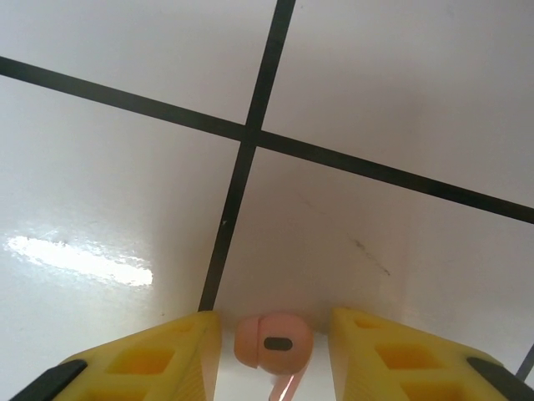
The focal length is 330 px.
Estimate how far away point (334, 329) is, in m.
0.09
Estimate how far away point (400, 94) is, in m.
0.08
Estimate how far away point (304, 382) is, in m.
0.10
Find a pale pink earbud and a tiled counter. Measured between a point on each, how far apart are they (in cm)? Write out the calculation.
Pale pink earbud: at (274, 341), depth ~ 8.4 cm
Tiled counter: at (126, 185), depth ~ 8.2 cm
Difference in the image plane ~ 5.4 cm
Depth difference = 8.4 - 8.2 = 0.2 cm
Straight-line distance = sqrt(difference in the image plane**2 + depth difference**2) = sqrt(5.4**2 + 0.2**2) = 5.4 cm
